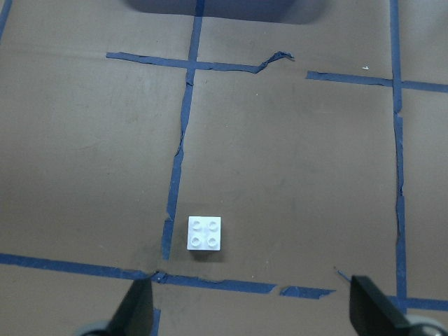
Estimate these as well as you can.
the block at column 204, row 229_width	3.1 cm
